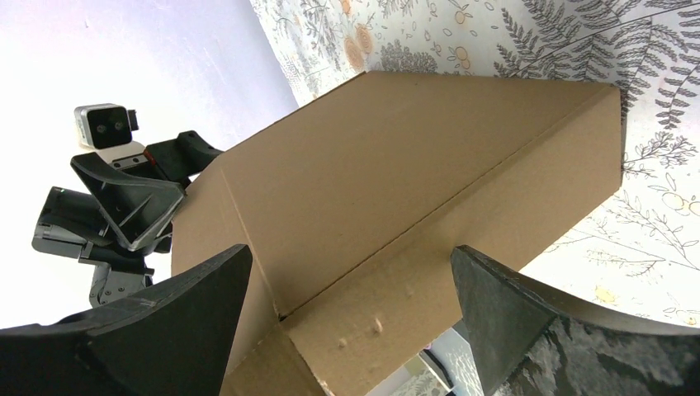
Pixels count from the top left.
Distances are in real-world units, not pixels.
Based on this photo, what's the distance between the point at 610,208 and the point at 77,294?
36.6 inches
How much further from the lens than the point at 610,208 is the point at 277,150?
3.0 inches
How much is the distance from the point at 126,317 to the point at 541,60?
8.5 inches
